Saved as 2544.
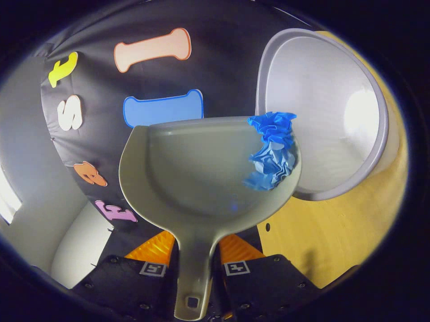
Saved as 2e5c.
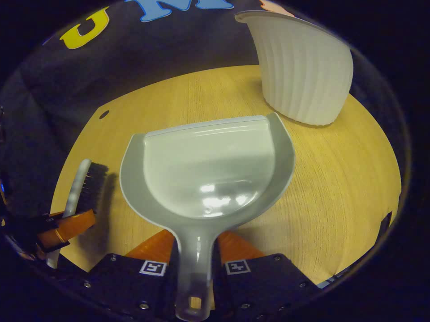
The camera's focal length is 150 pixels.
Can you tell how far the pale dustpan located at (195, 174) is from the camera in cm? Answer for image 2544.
16.7 cm
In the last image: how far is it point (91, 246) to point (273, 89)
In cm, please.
49.6 cm
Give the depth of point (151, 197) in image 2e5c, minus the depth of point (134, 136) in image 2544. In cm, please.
-2.8 cm
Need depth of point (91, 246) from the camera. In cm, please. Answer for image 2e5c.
14.7 cm
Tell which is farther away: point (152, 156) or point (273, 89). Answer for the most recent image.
Point (273, 89)
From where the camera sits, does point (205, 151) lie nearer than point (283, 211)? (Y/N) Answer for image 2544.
Y
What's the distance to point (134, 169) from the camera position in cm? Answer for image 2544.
16.0 cm
